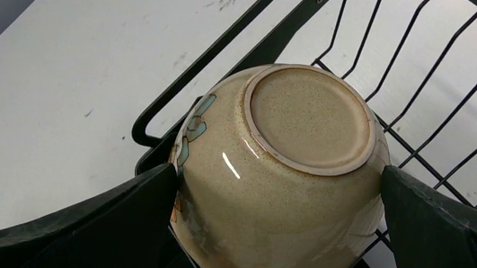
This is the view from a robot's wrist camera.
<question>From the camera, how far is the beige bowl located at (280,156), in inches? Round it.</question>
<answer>5 inches.</answer>
